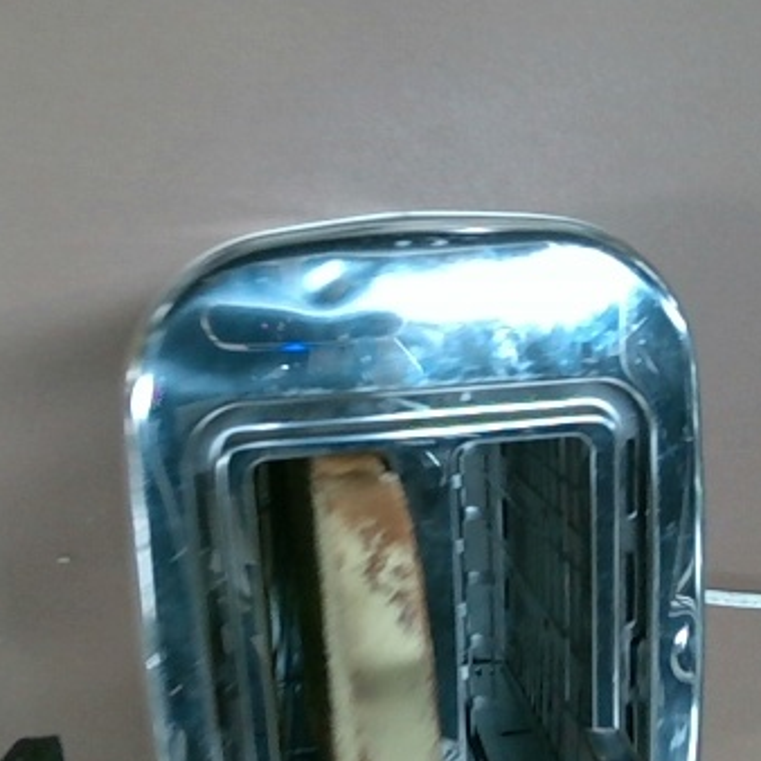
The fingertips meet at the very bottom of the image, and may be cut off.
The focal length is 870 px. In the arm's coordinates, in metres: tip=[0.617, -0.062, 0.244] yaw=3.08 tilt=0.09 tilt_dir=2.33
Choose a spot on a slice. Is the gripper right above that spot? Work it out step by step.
Slice: at (372, 591)
Going straight down, the gripper lands at: (320, 618)
Error right in the image ≈ 0.013 m
Error up in the image ≈ 0.009 m
Image right, in the arm's axes = (cos(yaw), sin(yaw)) = (cos(3.08), sin(3.08)) = (-0.998, 0.062)
Image up, in the arm's axes = (-sin(yaw), cos(yaw)) = (-0.062, -0.998)
Move = error right × image right + error up × image up = 0.013 × (-0.998, 0.062) + 0.009 × (-0.062, -0.998) = (-0.014, -0.008) m
New position = tip + move = (0.617, -0.062) + (-0.014, -0.008) = (0.603, -0.070) m
Distance to move = √((-0.014)² + (-0.008)²) = 0.016 m
Lined up (within 0.02 m)? 0.016 < 0.02, so yes
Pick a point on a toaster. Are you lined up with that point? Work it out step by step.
Toaster: at (498, 359)
Going straight down, the gripper lands at: (320, 618)
Error right in the image ≈ 0.046 m
Error up in the image ≈ 0.066 m
Image right, in the arm's axes = (cos(yaw), sin(yaw)) = (cos(3.08), sin(3.08)) = (-0.998, 0.062)
Image up, in the arm's axes = (-sin(yaw), cos(yaw)) = (-0.062, -0.998)
Move = error right × image right + error up × image up = 0.046 × (-0.998, 0.062) + 0.066 × (-0.062, -0.998) = (-0.050, -0.063) m
New position = tip + move = (0.617, -0.062) + (-0.050, -0.063) = (0.567, -0.125) m
Distance to move = √((-0.050)² + (-0.063)²) = 0.080 m
Lined up (within 0.02 m)? 0.080 ≥ 0.02, so no
